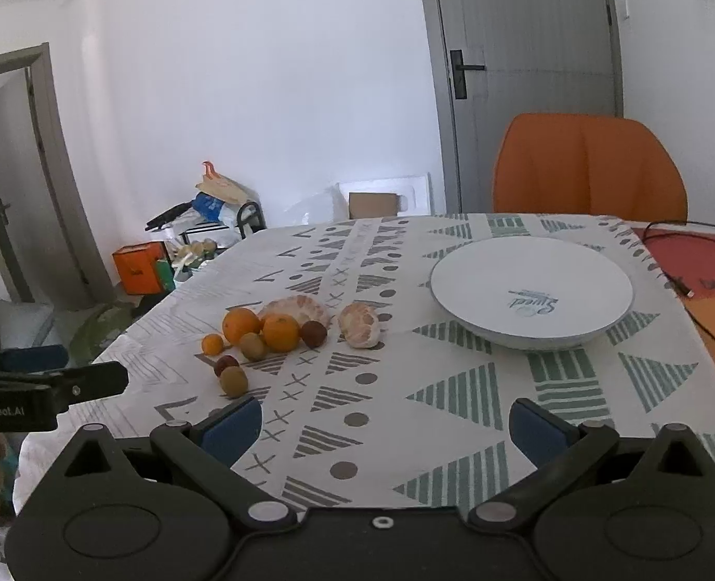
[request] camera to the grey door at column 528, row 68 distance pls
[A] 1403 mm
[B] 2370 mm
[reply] A
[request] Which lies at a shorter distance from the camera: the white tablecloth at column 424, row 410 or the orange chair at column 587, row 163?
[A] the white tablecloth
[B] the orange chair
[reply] A
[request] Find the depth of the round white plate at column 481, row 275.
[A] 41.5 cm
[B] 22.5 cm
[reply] A
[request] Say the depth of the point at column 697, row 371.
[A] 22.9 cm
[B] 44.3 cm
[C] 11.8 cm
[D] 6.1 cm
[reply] A
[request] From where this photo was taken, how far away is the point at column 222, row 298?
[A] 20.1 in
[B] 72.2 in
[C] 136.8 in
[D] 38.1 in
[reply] A
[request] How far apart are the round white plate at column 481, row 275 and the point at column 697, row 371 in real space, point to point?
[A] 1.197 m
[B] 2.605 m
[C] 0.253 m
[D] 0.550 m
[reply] C
